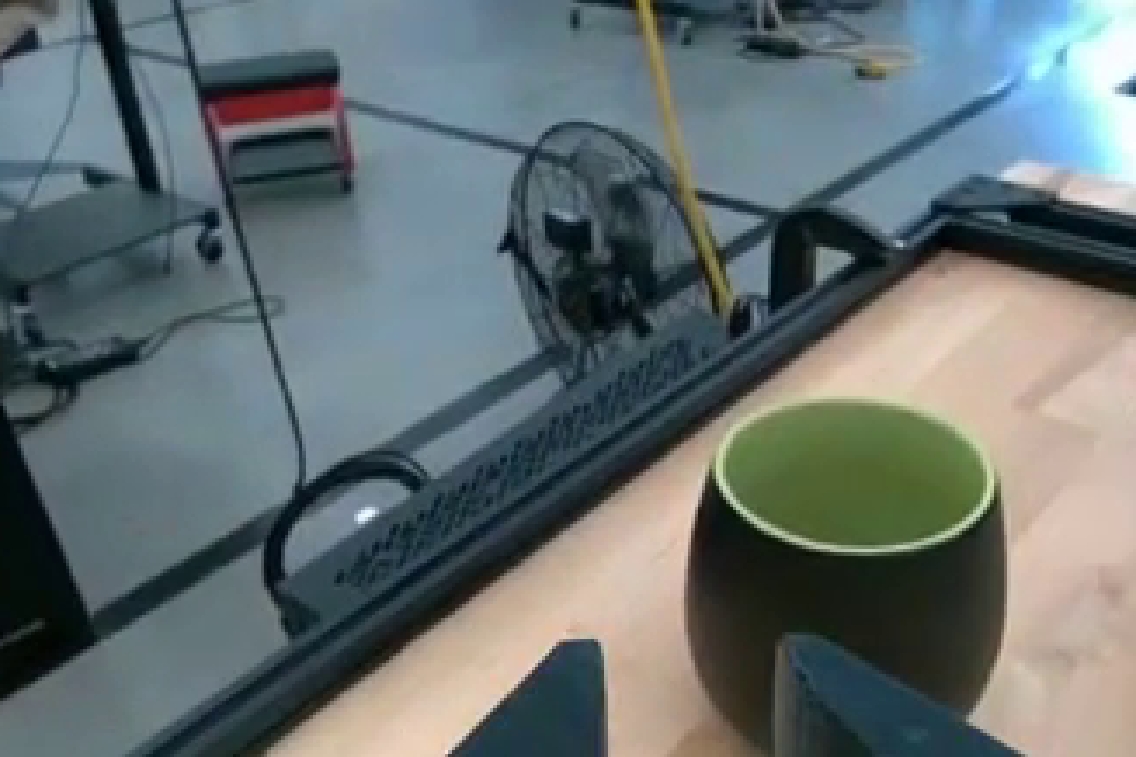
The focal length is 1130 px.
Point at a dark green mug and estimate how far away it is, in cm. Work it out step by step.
Location: (887, 550)
Opposite edges: (689, 587), (1002, 542)
Size in the image = sqrt((1002 - 689)^2 + (587 - 542)^2) = 316 px
Physical size: about 9.5 cm
Depth = focal length * physical size / size in the image = 1130 * 9.5 / 316 = 34.0 cm
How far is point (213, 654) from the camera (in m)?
1.713
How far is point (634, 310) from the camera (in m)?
1.926
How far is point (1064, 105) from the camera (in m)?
3.775
